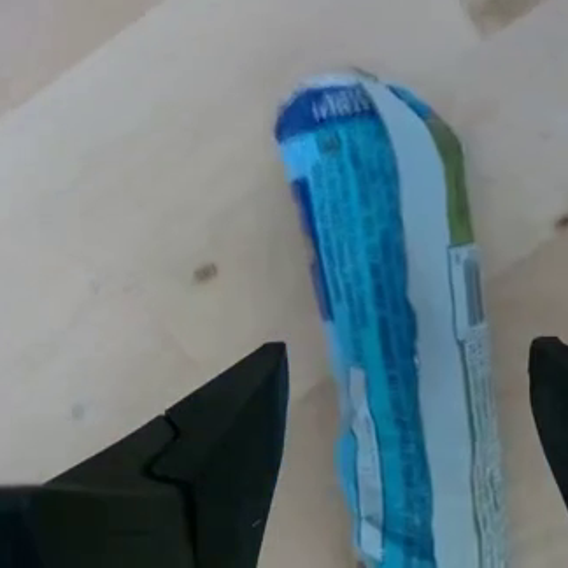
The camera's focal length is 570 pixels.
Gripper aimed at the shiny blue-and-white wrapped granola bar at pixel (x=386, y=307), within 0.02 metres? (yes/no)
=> Yes
